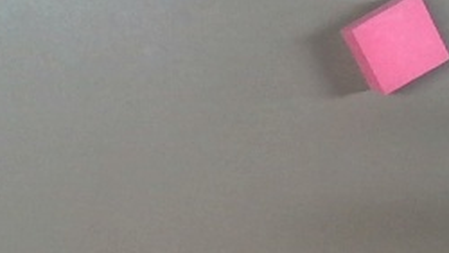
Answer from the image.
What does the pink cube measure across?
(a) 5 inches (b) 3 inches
(b) 3 inches
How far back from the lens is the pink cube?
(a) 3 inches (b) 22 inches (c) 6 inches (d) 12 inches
(b) 22 inches
